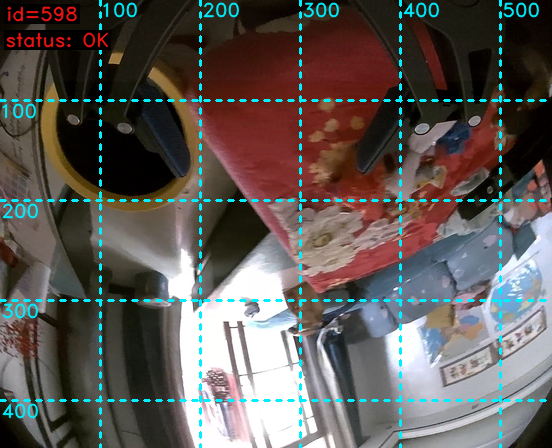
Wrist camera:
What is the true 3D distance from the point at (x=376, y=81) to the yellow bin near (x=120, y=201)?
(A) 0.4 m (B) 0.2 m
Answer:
A
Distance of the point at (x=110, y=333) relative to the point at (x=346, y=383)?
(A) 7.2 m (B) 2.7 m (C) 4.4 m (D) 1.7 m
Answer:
B
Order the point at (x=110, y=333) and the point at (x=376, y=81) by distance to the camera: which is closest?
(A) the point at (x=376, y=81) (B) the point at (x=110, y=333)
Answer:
A
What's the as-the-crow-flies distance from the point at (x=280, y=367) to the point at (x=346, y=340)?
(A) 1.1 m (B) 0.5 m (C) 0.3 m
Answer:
A
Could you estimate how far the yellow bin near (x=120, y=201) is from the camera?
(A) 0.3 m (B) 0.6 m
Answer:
A
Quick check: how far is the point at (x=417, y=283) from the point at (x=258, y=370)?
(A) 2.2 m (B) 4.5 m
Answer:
A
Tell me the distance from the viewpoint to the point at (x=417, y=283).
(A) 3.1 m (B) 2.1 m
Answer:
B
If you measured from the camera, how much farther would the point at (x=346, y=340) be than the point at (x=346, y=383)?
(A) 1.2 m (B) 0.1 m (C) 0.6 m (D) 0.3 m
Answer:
C
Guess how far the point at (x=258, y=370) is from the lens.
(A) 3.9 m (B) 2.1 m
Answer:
B
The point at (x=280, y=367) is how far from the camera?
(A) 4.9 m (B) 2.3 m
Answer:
B
